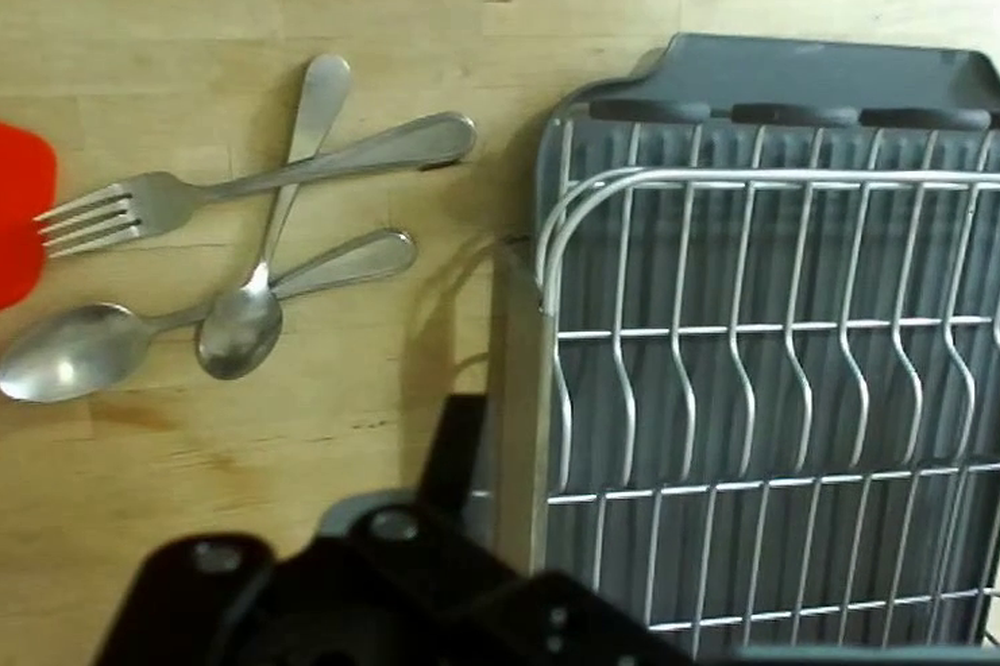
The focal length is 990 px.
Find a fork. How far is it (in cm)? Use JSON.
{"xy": [147, 204], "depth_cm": 45.2}
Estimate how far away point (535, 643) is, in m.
0.088
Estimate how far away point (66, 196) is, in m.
0.444
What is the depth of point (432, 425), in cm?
52.6
